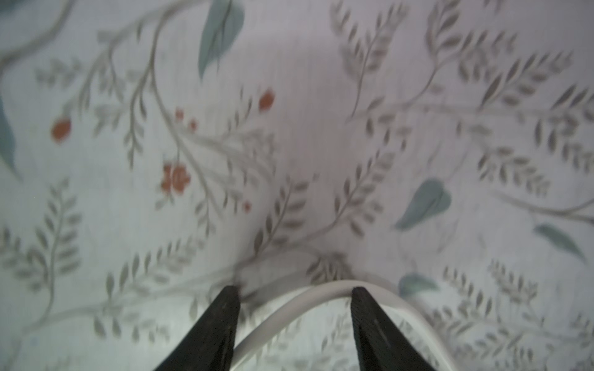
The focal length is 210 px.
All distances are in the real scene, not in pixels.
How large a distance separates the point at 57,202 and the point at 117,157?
3.2cm

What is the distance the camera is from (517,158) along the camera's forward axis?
4.14 inches

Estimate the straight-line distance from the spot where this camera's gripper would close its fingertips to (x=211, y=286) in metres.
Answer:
0.041

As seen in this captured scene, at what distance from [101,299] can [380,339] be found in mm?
121

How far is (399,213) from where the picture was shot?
0.103 metres

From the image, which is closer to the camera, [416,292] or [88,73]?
[88,73]

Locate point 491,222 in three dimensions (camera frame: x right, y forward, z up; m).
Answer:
(0.103, 0.108, -0.020)

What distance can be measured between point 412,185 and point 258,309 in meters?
0.095

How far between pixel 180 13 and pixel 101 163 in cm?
6.8

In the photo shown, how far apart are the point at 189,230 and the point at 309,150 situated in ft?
0.214

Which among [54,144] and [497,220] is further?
[497,220]

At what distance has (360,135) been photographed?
9.7 centimetres

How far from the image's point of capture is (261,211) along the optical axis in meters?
0.097

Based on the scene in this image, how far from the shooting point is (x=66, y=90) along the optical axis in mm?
85

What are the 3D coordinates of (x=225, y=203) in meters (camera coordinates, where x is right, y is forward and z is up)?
(-0.032, 0.096, -0.009)

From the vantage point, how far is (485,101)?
0.100 meters

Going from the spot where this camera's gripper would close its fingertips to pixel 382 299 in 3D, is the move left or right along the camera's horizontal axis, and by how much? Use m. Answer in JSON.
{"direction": "right", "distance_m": 0.044}

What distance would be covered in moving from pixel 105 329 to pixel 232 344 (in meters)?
0.062

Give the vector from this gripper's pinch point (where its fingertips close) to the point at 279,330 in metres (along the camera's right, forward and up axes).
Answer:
(-0.008, 0.008, -0.018)

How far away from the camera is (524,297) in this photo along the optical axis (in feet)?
0.376

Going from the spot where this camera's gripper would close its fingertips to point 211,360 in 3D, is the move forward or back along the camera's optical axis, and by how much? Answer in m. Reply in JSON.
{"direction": "back", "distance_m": 0.025}

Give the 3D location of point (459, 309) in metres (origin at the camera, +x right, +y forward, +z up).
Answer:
(0.089, 0.112, -0.064)

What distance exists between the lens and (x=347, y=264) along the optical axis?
0.104 metres

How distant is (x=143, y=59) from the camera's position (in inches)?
3.39

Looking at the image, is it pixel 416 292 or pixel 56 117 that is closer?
pixel 56 117
